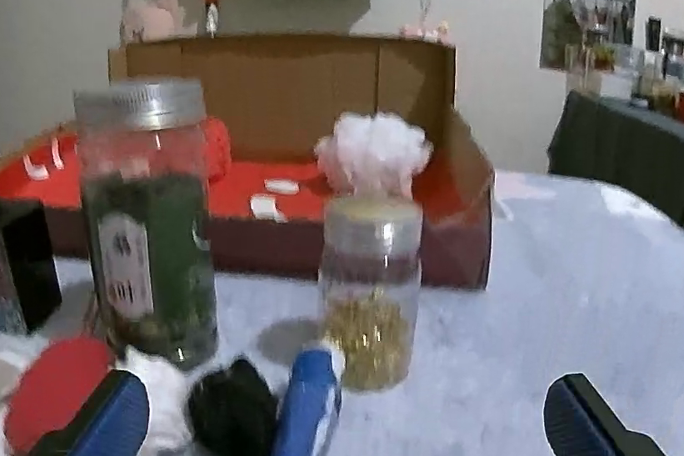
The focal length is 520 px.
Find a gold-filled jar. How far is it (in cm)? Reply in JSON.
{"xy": [372, 238], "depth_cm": 19.5}
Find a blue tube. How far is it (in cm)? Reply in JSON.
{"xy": [307, 415], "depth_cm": 16.9}
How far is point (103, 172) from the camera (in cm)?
18.4
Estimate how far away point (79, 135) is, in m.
0.184
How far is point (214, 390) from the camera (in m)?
0.167
